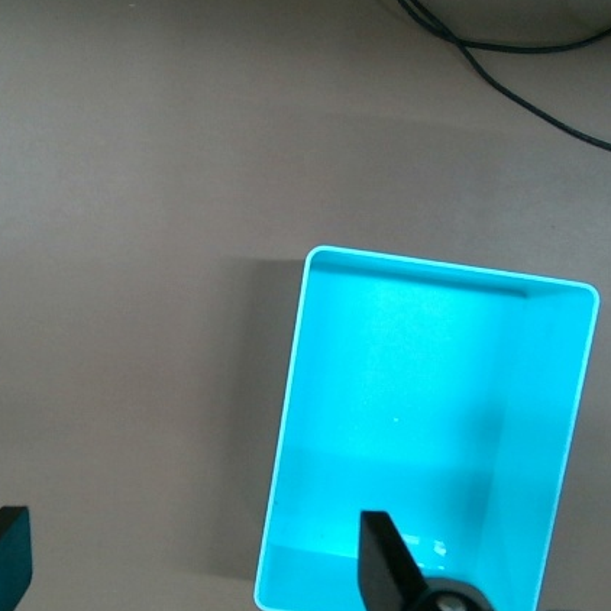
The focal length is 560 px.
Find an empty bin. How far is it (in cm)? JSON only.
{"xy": [422, 387], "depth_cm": 54.9}
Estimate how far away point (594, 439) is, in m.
0.549
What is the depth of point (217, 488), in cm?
56.7
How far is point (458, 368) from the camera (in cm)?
54.6
